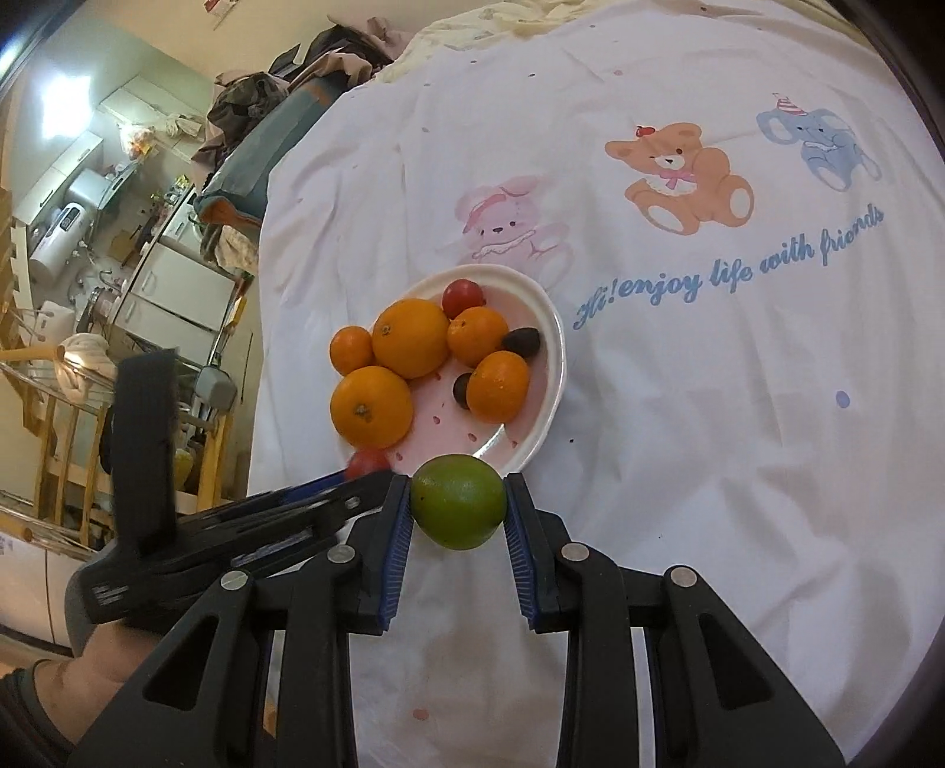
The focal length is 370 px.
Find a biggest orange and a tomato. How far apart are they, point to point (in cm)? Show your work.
Biggest orange: at (372, 406), depth ≈ 24.7 cm
Tomato: at (464, 294), depth ≈ 26.4 cm
Gap in the image plane ≈ 10.4 cm
Depth gap = 26.4 - 24.7 = 1.7 cm
Distance = sqrt(gap in the image plane^2 + depth gap^2) = sqrt(10.4^2 + 1.7^2) = 10.5 cm
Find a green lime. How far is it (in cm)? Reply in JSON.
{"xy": [458, 494], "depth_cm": 10.8}
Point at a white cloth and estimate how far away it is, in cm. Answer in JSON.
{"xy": [753, 430], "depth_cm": 14.6}
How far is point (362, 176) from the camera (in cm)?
46.4
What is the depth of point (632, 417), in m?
0.175
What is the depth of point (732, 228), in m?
0.176
